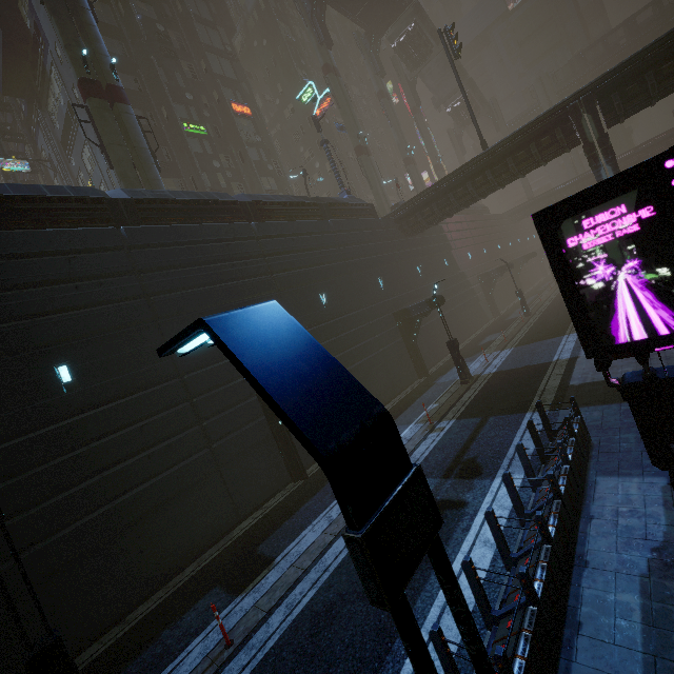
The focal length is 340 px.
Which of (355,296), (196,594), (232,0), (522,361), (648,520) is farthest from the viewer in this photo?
(232,0)

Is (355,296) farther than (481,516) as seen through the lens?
Yes

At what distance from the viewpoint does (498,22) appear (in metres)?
66.8

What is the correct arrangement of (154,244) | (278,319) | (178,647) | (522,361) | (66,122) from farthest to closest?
1. (66,122)
2. (522,361)
3. (154,244)
4. (178,647)
5. (278,319)

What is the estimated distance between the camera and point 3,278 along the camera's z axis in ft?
32.1

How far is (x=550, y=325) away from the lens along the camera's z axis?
23172mm

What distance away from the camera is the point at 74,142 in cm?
2762

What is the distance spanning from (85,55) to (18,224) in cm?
1336

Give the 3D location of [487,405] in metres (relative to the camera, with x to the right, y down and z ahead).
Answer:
(6.31, 2.90, 14.18)

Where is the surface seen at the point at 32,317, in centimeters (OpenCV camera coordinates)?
(-917, -59, 1013)

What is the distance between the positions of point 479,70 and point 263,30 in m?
54.9

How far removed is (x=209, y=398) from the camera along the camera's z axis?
42.6ft

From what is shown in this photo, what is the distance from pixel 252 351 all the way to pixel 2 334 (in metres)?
12.3

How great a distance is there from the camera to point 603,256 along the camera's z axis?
6.39 metres

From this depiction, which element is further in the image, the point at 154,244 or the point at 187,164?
the point at 187,164

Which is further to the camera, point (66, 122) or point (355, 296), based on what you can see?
point (66, 122)

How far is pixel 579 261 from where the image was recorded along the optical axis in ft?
21.8

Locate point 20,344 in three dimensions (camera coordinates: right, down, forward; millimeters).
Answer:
(-9075, 227, 9664)

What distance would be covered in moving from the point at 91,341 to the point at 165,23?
35.7 m

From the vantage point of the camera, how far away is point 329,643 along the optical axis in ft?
20.7

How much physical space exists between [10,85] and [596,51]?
86.3 meters

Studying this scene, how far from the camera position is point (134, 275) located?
40.5ft

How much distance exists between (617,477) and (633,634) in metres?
3.70
